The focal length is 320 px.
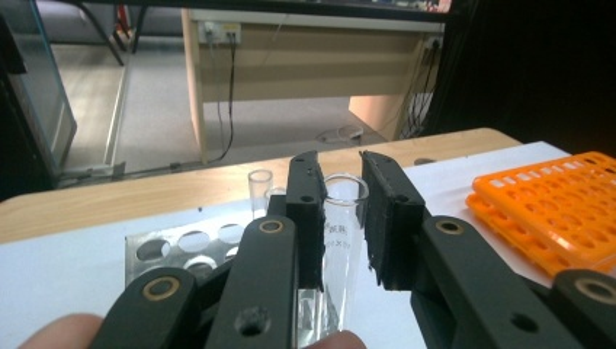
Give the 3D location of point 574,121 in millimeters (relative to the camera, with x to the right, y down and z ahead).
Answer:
(883, -176, 1035)

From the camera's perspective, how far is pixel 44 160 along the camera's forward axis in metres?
1.156

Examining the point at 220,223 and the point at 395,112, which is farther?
the point at 395,112

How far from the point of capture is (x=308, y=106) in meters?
2.421

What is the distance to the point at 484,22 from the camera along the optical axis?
1.263 metres

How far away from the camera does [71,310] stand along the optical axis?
225 millimetres

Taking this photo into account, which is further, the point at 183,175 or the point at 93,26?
the point at 93,26

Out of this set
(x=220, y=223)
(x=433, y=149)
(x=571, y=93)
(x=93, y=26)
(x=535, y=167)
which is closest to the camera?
(x=220, y=223)

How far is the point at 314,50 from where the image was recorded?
4.951ft

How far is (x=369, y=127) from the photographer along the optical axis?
7.160 feet

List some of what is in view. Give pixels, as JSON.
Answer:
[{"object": "glass tube", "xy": [342, 240]}]

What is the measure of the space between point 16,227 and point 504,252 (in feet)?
1.608

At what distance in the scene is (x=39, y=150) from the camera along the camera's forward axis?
112.6cm

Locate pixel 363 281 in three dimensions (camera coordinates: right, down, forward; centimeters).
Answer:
(4.9, 9.3, 27.4)

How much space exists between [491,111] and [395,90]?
0.608 metres

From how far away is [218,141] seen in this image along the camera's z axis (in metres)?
1.812

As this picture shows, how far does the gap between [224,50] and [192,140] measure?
2.141ft

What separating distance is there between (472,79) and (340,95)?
64.1 centimetres
